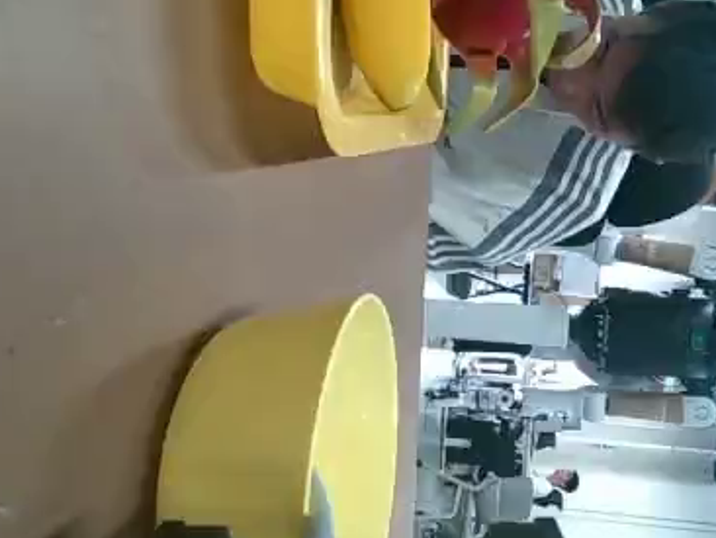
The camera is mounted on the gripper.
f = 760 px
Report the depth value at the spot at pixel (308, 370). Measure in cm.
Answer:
19.5 cm.
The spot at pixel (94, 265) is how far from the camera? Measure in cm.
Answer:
It's roughly 17.6 cm from the lens.
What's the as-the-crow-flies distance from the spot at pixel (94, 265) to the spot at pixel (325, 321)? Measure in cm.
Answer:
About 6.3 cm, straight-line.
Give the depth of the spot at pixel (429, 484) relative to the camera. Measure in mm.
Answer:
Its depth is about 5978 mm.
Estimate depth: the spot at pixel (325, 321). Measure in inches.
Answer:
Maybe 8.3 in.
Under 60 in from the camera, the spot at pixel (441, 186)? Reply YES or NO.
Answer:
YES
